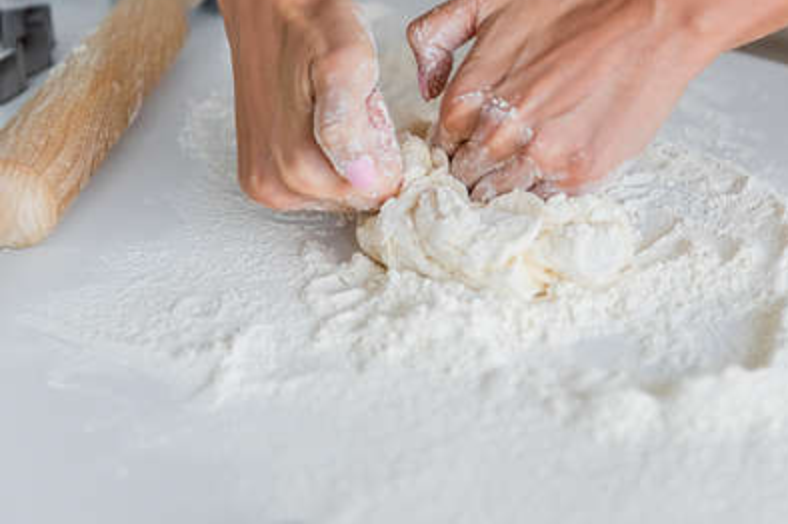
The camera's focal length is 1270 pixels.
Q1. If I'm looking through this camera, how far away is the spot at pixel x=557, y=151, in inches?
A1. 25 in.

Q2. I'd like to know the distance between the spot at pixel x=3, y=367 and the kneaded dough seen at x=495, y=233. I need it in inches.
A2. 9 in.

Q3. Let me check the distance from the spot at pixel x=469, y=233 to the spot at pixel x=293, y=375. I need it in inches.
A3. 4 in.

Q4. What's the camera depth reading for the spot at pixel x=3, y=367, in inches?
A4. 22 in.

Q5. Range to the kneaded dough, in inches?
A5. 24 in.

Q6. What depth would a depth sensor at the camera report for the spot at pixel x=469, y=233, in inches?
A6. 24 in.

